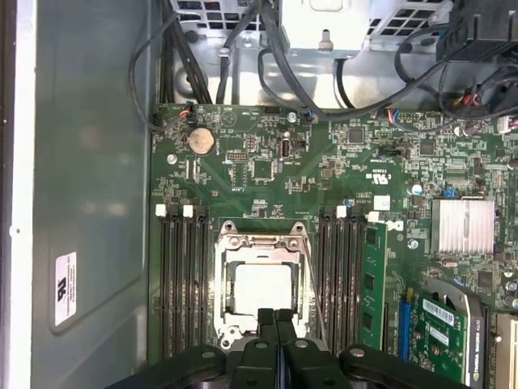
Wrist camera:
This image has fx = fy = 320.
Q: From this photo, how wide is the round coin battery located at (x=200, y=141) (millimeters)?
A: 21 mm
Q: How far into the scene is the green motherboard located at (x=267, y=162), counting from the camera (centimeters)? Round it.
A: 26 cm
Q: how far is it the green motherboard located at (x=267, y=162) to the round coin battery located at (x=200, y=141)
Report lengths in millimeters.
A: 55 mm
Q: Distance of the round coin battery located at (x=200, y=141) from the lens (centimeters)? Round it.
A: 25 cm
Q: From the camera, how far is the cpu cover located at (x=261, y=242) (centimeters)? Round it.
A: 25 cm
